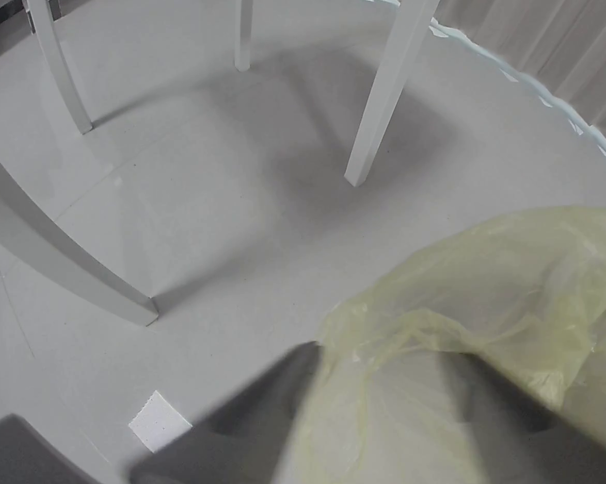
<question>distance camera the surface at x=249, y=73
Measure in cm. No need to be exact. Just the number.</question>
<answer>52</answer>
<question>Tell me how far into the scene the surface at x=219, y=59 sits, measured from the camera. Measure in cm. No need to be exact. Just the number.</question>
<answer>54</answer>
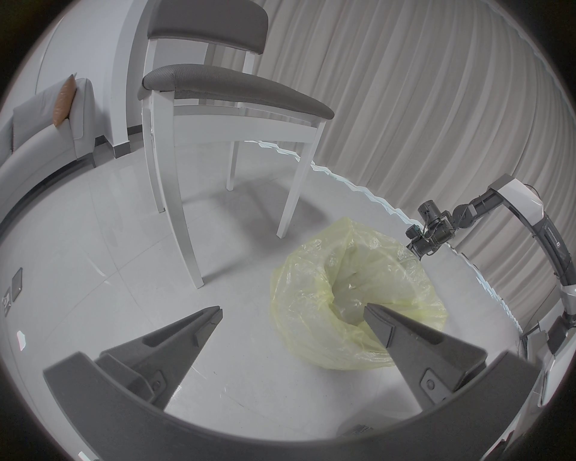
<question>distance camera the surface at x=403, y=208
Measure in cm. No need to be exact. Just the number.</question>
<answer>116</answer>
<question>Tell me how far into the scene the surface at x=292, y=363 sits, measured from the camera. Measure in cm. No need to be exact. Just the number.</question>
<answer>30</answer>
